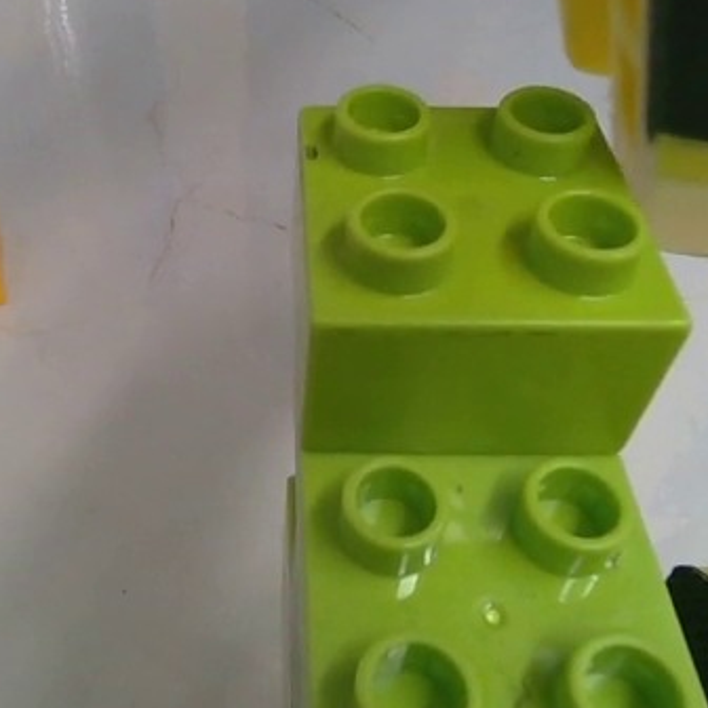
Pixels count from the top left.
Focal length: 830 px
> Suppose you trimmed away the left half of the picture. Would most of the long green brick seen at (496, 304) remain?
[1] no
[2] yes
2
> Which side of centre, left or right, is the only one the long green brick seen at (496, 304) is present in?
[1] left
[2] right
2
